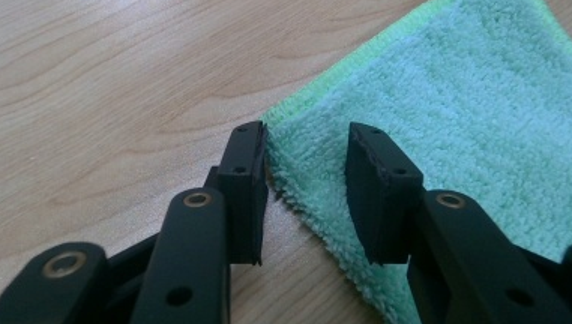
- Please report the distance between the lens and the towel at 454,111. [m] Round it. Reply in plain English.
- Looks like 0.11 m.
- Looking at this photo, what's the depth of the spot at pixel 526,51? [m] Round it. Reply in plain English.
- Close to 0.13 m.
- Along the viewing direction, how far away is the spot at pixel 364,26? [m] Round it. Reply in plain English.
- Around 0.14 m.
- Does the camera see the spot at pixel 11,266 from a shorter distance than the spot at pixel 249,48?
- Yes
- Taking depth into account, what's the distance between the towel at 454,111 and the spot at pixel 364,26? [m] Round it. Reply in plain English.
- Close to 0.05 m.
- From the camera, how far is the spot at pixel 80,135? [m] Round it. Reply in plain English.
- Depth: 0.11 m.
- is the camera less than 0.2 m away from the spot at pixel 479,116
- Yes
